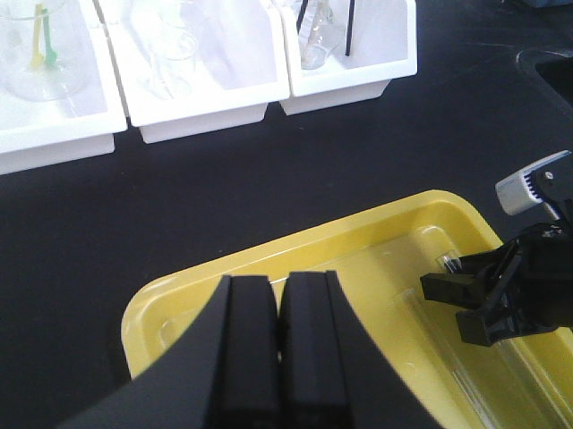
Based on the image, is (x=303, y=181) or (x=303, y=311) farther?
(x=303, y=181)

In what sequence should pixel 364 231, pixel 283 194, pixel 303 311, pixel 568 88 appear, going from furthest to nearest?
pixel 568 88 > pixel 283 194 > pixel 364 231 > pixel 303 311

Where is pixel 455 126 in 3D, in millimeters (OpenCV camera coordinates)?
(218, -87, 538)

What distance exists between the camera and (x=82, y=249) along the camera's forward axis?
0.368 metres

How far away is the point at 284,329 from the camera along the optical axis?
94 millimetres

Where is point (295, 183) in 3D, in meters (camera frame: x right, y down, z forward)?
(0.020, -0.015, 0.445)

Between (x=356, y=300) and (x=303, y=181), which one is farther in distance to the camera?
(x=303, y=181)

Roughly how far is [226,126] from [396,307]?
246 millimetres

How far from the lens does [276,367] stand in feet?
0.271

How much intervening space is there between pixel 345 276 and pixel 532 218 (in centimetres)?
22.6

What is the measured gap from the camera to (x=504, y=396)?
1.165 ft

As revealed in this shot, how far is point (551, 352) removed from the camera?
0.368 meters

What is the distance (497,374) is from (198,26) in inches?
18.85

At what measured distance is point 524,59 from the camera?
647 millimetres

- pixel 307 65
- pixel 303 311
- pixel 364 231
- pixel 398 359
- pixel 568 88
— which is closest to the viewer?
pixel 303 311

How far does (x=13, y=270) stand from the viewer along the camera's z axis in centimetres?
34.9

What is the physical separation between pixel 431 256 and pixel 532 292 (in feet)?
0.432

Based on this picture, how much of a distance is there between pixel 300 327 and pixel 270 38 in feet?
1.225

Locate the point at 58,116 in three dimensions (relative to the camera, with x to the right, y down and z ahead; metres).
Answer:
(-0.214, -0.081, 0.440)

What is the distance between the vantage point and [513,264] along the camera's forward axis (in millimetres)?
299

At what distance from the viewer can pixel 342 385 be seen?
75mm

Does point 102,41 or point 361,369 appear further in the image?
point 102,41

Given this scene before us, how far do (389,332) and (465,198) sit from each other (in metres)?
0.185
